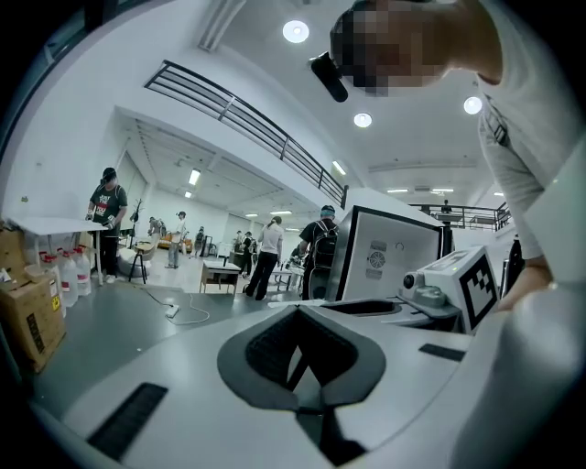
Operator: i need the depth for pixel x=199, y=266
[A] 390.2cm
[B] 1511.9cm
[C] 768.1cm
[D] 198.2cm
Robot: A
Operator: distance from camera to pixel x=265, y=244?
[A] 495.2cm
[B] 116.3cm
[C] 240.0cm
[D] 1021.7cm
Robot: C
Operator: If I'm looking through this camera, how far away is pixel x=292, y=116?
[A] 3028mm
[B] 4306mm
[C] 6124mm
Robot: A
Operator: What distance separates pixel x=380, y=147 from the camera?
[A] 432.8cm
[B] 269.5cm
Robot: A
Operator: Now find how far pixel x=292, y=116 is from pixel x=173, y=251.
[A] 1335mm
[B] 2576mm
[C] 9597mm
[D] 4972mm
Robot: D
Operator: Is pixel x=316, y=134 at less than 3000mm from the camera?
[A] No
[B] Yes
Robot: A
